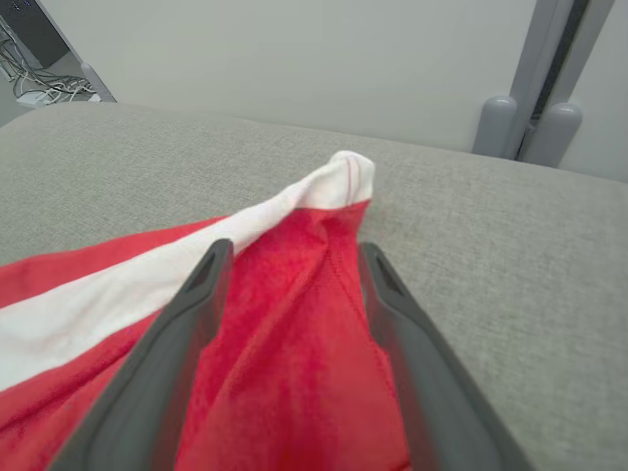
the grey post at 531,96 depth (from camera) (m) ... 0.396
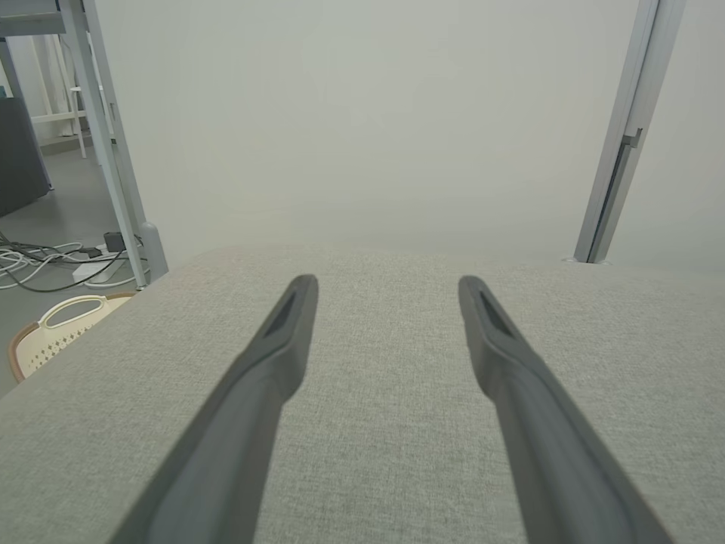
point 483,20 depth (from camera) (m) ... 0.583
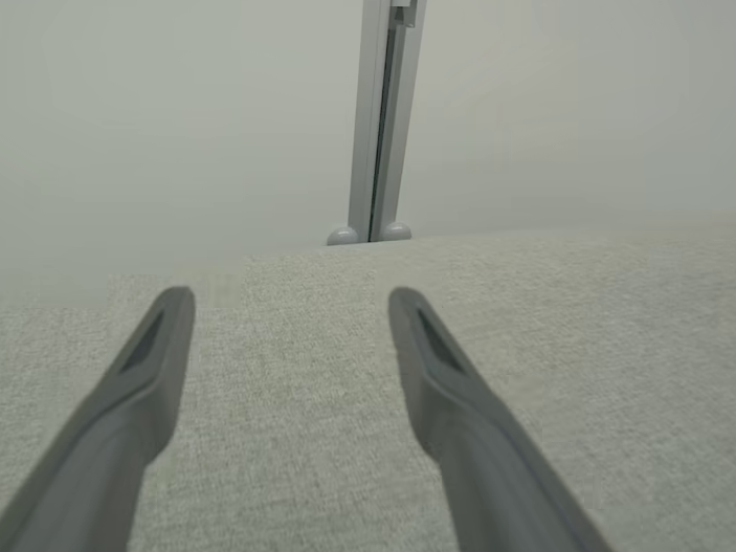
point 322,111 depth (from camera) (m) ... 0.560
